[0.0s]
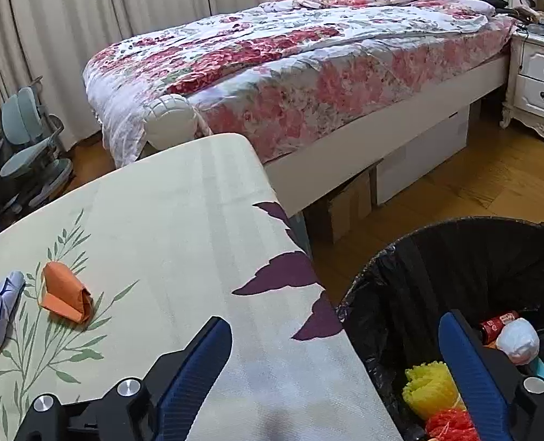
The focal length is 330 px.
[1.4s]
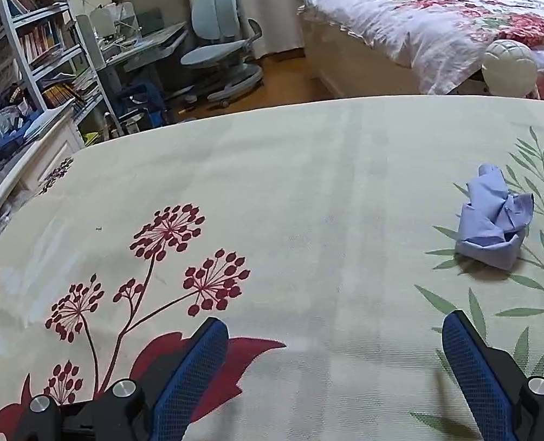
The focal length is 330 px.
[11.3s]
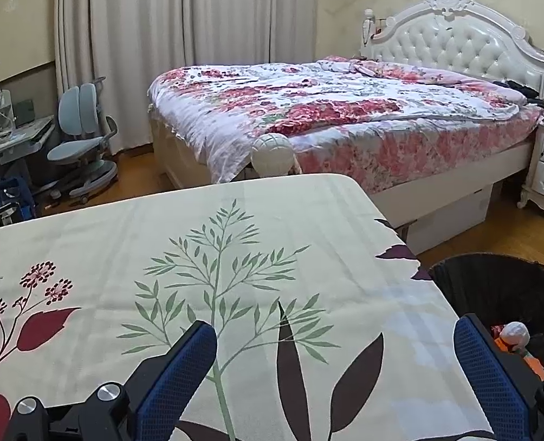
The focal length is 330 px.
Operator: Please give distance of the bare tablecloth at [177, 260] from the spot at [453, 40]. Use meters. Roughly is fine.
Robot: 2.52 m
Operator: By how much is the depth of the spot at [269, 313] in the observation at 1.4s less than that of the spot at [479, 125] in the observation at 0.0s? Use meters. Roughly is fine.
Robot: 1.31 m
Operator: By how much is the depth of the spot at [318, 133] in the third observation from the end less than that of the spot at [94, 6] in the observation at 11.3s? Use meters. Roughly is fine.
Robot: 1.26 m
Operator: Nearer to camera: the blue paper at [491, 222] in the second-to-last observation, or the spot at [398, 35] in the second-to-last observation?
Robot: the blue paper at [491, 222] in the second-to-last observation
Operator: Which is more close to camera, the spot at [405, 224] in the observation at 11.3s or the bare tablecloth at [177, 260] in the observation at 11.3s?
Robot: the bare tablecloth at [177, 260] in the observation at 11.3s
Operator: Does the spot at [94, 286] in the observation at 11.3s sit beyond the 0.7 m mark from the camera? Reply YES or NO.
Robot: NO
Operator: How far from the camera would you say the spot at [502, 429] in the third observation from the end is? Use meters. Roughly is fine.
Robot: 0.05 m
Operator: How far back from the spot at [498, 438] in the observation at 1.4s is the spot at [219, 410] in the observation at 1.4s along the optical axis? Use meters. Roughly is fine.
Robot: 0.07 m
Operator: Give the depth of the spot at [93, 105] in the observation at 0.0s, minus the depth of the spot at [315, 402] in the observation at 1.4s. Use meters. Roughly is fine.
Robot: 0.92 m
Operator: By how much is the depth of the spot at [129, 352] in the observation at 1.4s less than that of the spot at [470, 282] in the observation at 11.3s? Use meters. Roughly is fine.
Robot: 0.25 m
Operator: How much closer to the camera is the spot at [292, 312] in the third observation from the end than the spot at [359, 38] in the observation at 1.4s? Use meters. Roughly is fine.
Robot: 0.63 m
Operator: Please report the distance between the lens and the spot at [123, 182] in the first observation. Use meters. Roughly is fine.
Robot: 0.32 m
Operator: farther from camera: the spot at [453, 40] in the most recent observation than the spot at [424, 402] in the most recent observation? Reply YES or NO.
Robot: YES
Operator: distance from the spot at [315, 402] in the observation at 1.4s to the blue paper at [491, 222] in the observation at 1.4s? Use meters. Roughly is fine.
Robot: 0.12 m
